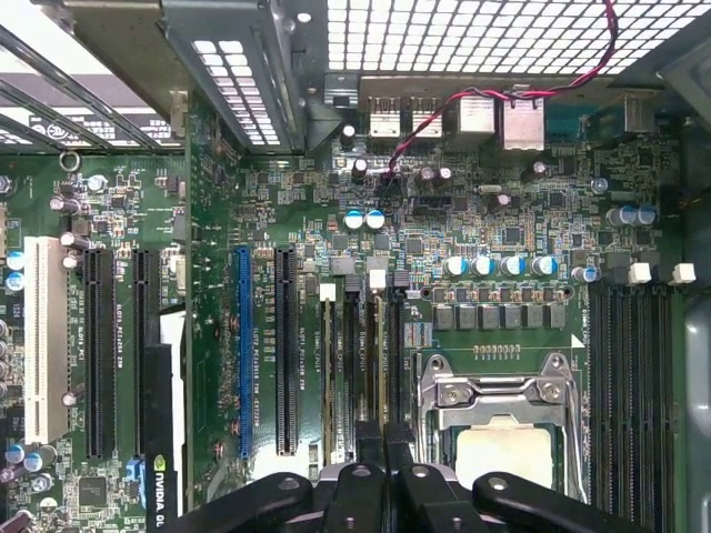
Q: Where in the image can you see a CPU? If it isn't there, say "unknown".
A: 506,455
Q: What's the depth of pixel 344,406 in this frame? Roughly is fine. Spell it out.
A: eight inches
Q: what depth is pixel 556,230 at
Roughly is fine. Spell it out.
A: eight inches
